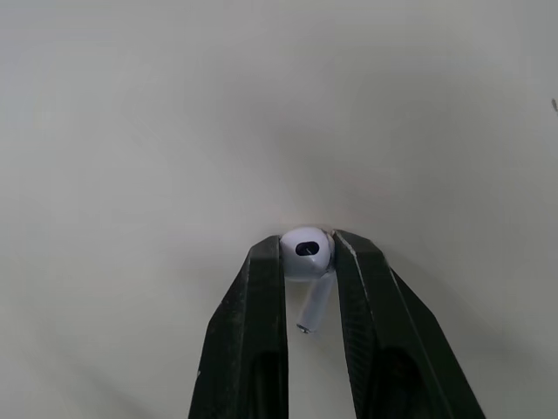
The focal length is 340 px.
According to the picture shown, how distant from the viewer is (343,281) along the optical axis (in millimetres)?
84

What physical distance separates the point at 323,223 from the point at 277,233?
1.5 cm

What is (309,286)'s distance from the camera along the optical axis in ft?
0.339

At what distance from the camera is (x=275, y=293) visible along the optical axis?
0.070 m

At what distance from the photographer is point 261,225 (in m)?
0.108

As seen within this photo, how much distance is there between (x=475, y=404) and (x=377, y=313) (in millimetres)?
21

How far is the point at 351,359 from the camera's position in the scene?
0.073 meters

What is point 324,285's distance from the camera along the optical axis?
102 millimetres

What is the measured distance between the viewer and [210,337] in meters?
0.065

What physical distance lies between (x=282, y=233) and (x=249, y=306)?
42mm

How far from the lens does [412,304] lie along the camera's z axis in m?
0.067

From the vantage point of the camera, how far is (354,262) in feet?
0.255

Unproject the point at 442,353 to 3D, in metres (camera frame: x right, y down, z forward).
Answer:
(0.029, 0.026, 0.061)

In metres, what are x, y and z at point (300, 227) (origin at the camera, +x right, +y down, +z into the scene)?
(0.006, 0.006, 0.101)

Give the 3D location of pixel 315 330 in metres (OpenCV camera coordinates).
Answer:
(0.011, 0.037, 0.103)
